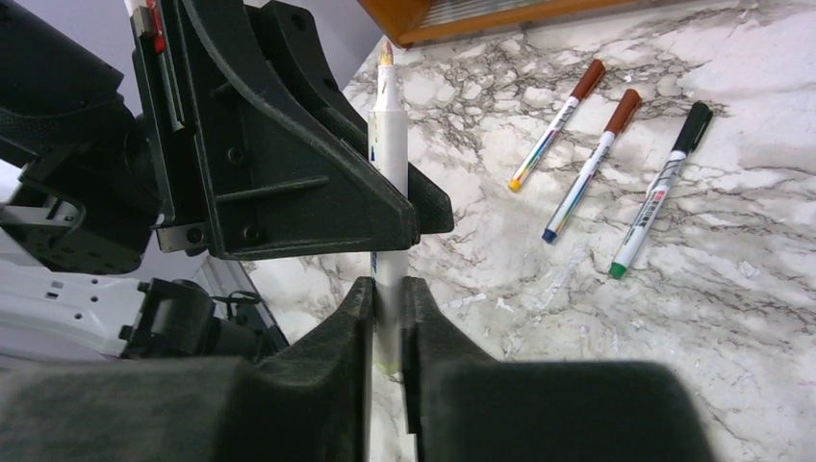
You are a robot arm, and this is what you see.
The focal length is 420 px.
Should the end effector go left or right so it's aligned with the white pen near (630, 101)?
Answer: right
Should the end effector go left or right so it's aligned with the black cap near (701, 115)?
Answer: right
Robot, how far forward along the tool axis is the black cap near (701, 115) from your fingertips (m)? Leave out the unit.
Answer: 0.168
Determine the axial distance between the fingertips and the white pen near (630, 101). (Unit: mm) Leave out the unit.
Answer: 212
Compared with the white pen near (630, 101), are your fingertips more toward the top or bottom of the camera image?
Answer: bottom
